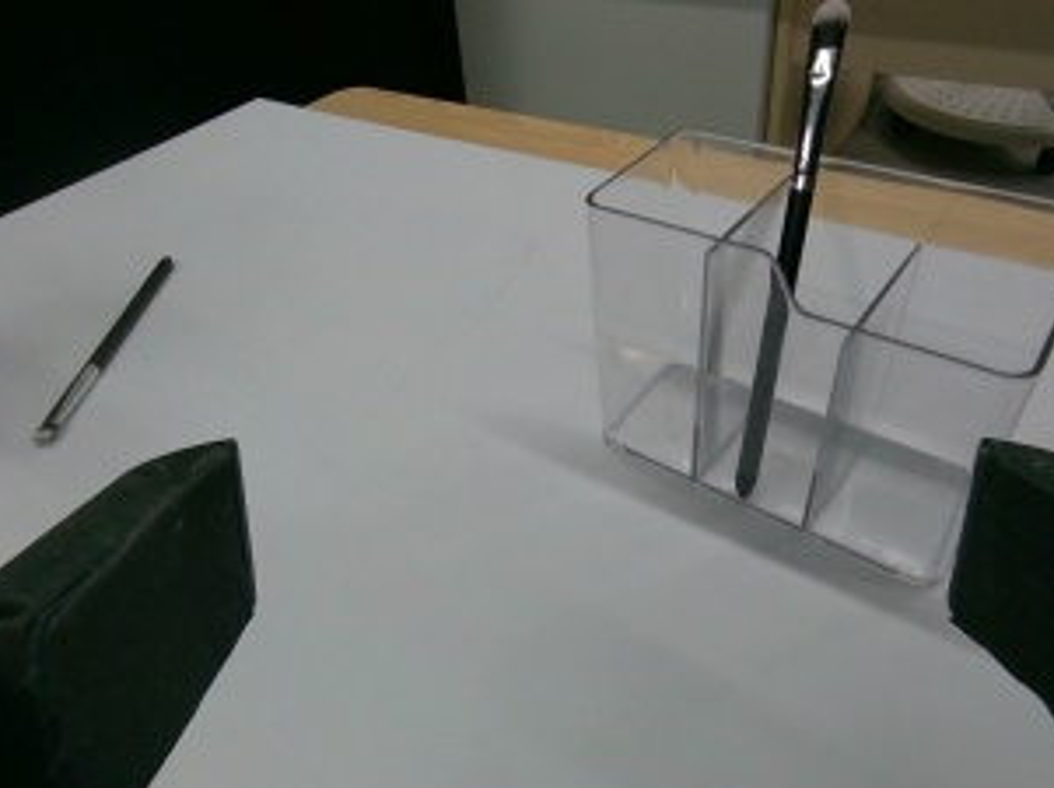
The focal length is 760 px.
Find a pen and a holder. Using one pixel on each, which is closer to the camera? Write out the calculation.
Pen: at (82, 386), depth ≈ 35.3 cm
Holder: at (947, 264), depth ≈ 22.7 cm
Comparison: 22.7 < 35.3
Answer: holder
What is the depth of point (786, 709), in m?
0.209
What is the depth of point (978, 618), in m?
0.090
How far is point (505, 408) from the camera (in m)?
0.316
